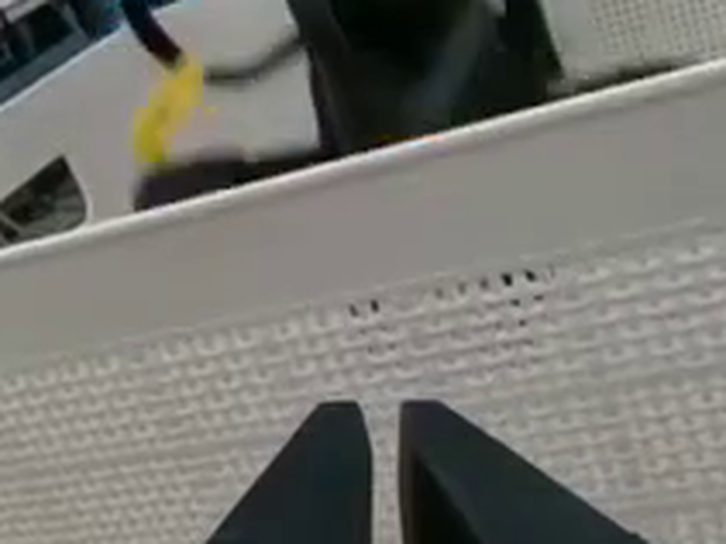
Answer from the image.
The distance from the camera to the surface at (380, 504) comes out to 19 centimeters.
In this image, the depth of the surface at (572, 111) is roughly 15 centimeters.
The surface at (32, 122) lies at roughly 38 centimeters from the camera.
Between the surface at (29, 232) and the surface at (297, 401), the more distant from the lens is the surface at (29, 232).
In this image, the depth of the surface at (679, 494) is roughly 18 centimeters.
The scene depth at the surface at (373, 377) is 18 centimeters.
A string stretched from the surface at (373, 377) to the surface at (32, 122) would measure 24 centimeters.
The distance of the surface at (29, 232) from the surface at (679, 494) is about 25 centimeters.
